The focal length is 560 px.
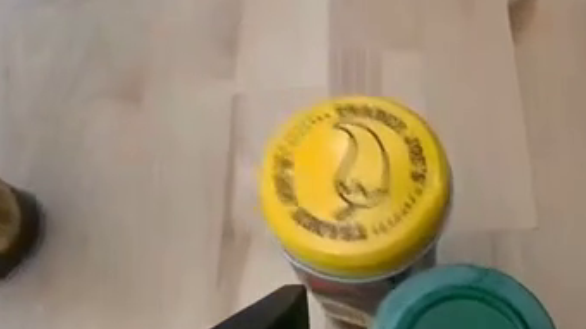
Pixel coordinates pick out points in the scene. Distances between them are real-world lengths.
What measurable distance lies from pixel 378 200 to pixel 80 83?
0.223 m

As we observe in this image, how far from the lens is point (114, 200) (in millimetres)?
275

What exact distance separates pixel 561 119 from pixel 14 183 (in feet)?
0.853

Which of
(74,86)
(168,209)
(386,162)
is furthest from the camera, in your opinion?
(74,86)

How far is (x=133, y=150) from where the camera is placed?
286 mm

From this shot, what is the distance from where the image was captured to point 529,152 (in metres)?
0.247

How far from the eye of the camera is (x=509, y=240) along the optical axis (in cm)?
23.0

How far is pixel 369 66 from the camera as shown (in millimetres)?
285

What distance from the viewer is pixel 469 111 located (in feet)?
0.864

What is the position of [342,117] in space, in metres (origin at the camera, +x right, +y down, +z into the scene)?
(0.013, -0.012, 0.146)

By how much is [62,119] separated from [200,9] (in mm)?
90

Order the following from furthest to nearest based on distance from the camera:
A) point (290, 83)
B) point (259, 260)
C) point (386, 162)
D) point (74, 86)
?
point (74, 86) → point (290, 83) → point (259, 260) → point (386, 162)

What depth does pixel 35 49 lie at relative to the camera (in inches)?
12.83

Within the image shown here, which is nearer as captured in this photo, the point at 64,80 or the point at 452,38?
the point at 452,38

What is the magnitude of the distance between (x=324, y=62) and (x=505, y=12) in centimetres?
9.9

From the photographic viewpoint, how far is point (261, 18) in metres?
0.311

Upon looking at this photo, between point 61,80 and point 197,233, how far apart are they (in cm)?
11.6

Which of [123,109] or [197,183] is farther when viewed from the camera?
[123,109]

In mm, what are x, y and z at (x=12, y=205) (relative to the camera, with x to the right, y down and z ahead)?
(-116, 19, 261)

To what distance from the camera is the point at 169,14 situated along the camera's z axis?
32.2 centimetres

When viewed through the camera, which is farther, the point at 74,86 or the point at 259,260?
the point at 74,86

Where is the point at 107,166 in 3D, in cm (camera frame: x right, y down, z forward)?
(-8.5, 0.2, 28.5)
